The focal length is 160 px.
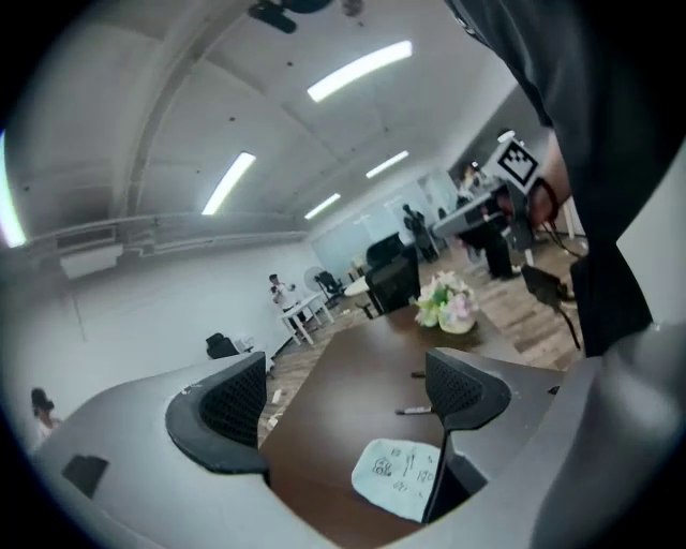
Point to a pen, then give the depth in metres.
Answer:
[417, 410], 0.309 metres

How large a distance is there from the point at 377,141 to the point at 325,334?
536.1 centimetres

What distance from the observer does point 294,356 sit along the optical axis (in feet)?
9.36

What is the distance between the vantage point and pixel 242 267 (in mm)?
3530

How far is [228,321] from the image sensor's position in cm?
272.5

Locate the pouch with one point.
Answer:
[399,474]

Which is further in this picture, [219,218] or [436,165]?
[436,165]

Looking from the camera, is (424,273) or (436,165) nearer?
(424,273)

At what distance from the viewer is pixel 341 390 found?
0.52 metres

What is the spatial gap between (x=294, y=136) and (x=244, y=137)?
0.99m

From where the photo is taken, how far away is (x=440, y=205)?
4.62 meters

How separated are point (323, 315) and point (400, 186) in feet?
15.86

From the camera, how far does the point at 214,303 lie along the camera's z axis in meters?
2.62

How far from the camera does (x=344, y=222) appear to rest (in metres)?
5.66

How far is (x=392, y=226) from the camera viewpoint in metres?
5.20

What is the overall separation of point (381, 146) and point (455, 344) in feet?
18.83

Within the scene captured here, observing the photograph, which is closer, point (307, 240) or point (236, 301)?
point (236, 301)

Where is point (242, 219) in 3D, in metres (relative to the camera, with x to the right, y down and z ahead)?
(-2.946, -1.512, 3.924)

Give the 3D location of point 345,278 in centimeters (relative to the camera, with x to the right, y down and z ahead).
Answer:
(-10.6, 18.1, 602.2)
